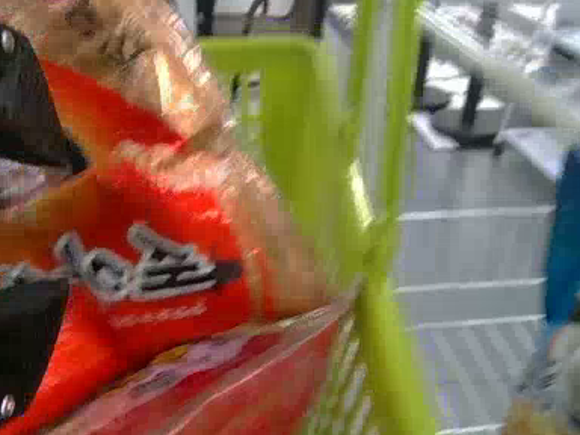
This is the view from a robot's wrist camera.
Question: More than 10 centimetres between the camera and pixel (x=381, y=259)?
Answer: yes

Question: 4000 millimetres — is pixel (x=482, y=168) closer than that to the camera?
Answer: yes

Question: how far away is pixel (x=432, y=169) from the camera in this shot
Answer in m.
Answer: 2.334

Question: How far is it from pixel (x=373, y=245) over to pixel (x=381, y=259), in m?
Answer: 0.006

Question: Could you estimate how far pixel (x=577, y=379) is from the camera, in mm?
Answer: 347

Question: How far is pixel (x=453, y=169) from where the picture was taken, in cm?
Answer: 233.5

